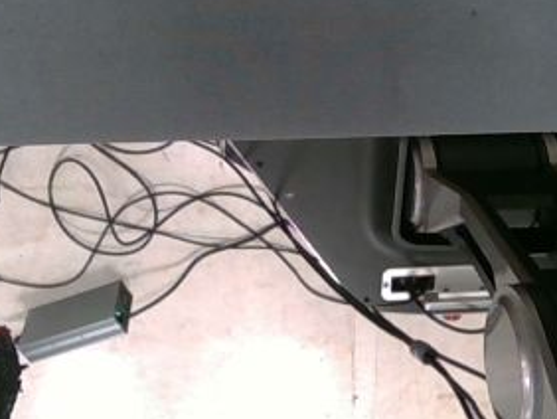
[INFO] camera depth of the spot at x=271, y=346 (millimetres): 1470
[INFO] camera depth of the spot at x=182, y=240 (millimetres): 1326
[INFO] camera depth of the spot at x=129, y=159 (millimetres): 1223
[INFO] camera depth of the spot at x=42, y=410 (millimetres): 1569
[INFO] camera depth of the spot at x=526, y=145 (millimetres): 857
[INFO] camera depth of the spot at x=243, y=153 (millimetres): 897
